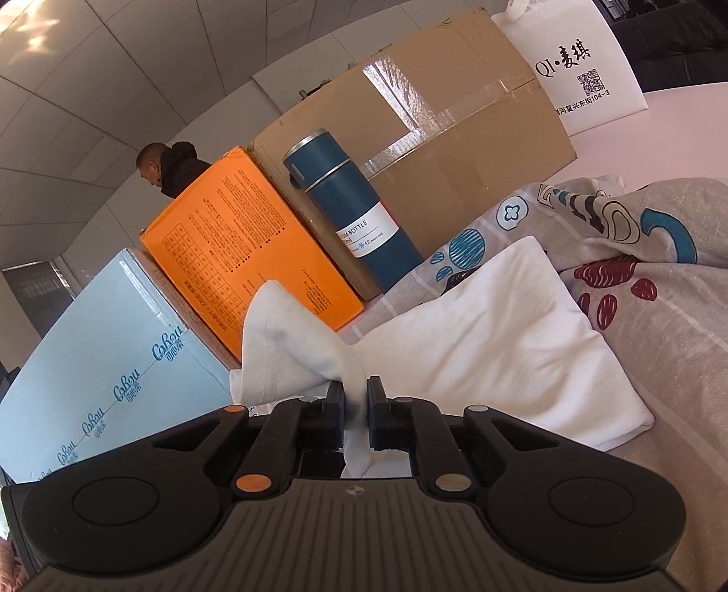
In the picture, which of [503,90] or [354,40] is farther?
[354,40]

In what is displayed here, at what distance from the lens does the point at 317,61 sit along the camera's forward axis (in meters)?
3.517

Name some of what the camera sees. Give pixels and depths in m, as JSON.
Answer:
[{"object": "dark-blue cylindrical vacuum bottle", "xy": [355, 214], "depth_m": 0.367}, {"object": "bunched white cotton T-shirt", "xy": [492, 328], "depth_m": 0.219}]

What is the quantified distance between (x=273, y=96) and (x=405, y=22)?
2.238 m

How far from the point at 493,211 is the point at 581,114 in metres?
0.422

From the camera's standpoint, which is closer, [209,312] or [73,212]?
[209,312]

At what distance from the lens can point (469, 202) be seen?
448mm

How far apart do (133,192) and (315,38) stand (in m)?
3.063

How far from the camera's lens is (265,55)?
309.6 cm

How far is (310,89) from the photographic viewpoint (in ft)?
11.795

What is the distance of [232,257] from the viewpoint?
44.4 centimetres

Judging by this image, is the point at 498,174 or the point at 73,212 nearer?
the point at 498,174

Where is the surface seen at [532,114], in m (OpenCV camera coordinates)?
(0.268, -0.280, 0.397)

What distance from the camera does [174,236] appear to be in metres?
0.427

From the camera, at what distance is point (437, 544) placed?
0.132 feet

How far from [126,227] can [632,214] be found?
461.4 centimetres

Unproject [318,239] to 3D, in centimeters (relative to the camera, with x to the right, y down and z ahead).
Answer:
(-4.5, -8.6, 45.5)

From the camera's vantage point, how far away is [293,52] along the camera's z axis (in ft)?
11.252
